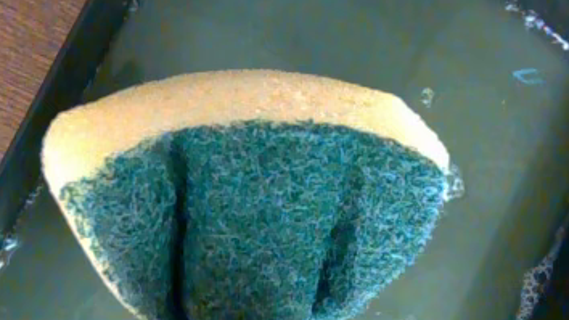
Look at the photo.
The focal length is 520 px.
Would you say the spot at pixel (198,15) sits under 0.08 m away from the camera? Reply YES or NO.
NO
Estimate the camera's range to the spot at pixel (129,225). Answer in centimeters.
around 7.0 cm
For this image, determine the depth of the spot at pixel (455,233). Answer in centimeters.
around 18.8 cm
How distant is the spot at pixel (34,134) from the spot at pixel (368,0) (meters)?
around 0.107 m
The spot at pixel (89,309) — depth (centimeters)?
around 14.6 cm
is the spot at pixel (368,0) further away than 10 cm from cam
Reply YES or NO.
YES
